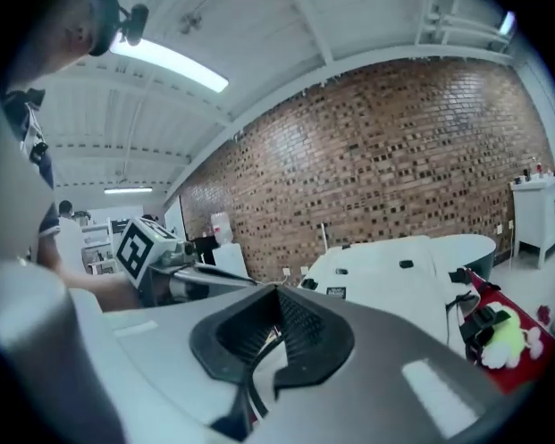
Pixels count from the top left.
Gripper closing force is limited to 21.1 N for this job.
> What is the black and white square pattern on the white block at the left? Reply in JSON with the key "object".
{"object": "fiducial marker"}
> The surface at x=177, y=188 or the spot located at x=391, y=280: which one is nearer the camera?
The spot located at x=391, y=280.
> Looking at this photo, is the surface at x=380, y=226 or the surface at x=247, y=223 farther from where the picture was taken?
The surface at x=247, y=223.
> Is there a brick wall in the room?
Yes, there is.
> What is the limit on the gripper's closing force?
The closing force is limited to 21.1 N.
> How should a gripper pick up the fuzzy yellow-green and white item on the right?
Close on it gently, since it looks soft and could be squashed.
